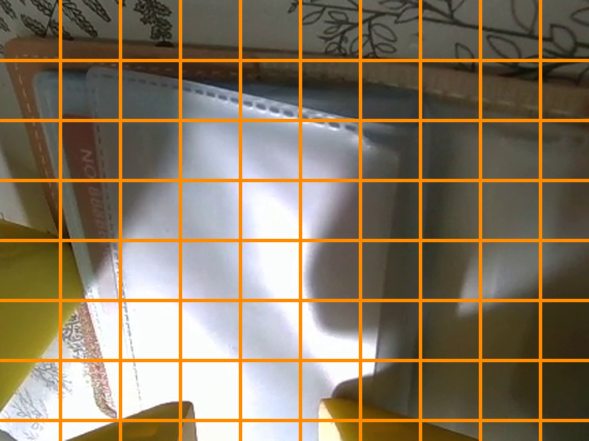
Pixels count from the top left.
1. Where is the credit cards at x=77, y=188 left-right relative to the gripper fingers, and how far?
0.036m left.
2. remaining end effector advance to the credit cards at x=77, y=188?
0.030m.
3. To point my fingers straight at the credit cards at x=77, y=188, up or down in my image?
Up.
